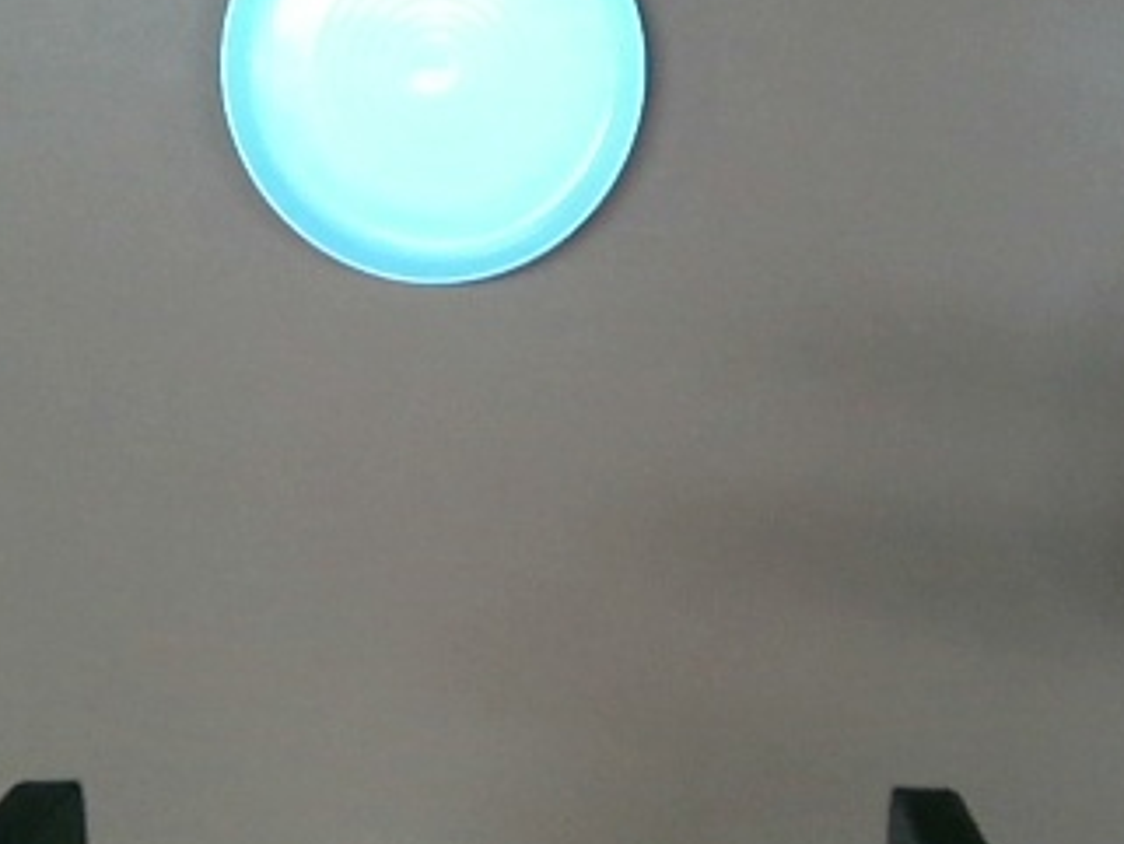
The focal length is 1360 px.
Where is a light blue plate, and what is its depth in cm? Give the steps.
Position in the image: (432, 64)
Edges: (222, 66), (642, 66)
Size in the image = 642 − 222 = 420 px
Physical size ≈ 18.4 cm
Distance = focal length × physical size / size in the image = 1360 × 18.4 / 420 = 59.6 cm
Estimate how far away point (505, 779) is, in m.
0.662
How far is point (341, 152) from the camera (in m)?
0.607
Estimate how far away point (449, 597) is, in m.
0.647
